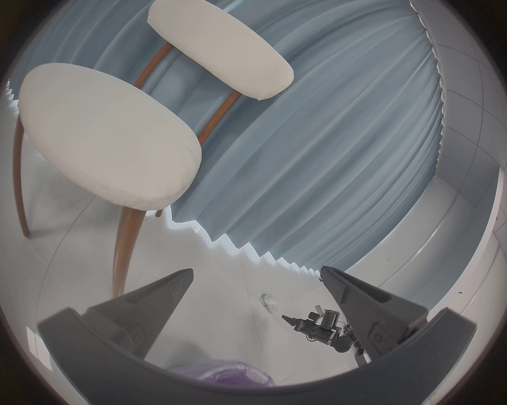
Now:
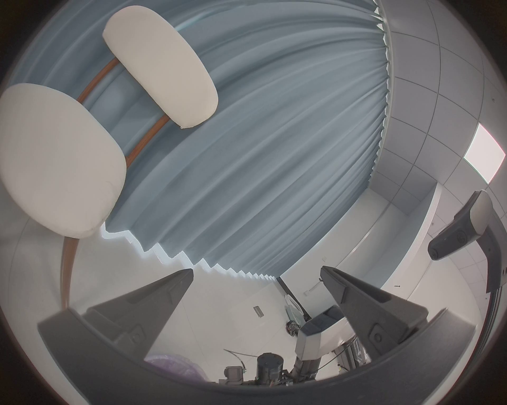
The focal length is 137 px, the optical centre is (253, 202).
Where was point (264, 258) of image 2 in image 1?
[329, 253]
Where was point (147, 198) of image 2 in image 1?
[217, 186]
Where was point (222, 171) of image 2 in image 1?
[298, 152]
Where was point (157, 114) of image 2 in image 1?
[224, 94]
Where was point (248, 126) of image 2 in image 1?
[318, 102]
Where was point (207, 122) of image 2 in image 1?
[280, 98]
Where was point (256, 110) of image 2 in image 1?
[324, 85]
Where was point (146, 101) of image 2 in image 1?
[209, 85]
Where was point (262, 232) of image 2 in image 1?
[332, 224]
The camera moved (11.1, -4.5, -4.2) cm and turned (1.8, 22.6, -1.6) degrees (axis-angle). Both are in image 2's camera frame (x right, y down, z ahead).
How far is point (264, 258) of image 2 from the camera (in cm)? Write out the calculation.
Same point in image 1: (329, 253)
Lens distortion: too large to triangulate
Depth by eye ~ 153.7 cm
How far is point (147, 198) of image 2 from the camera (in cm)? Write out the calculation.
Same point in image 1: (217, 186)
Lens distortion: too large to triangulate
Depth by eye ~ 53.8 cm
